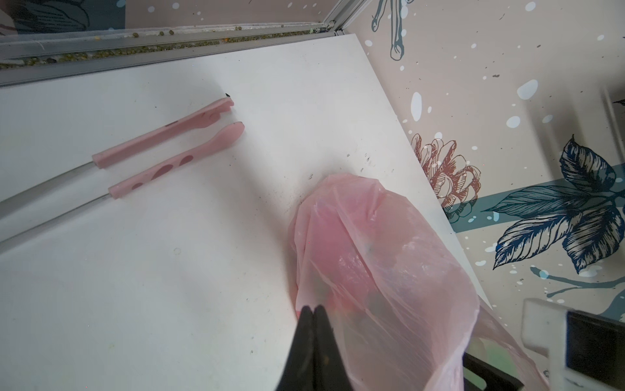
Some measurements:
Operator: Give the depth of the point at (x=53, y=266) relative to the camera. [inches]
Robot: Around 5.9 inches
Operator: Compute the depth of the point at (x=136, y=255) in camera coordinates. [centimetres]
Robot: Around 17.8 centimetres
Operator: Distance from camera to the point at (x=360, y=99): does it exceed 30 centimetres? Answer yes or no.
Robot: Yes
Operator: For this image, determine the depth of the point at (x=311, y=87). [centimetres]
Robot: Around 37.9 centimetres
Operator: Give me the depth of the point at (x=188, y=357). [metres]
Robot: Around 0.183 metres
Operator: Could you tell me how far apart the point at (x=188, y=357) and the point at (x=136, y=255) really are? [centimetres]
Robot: Around 9.0 centimetres
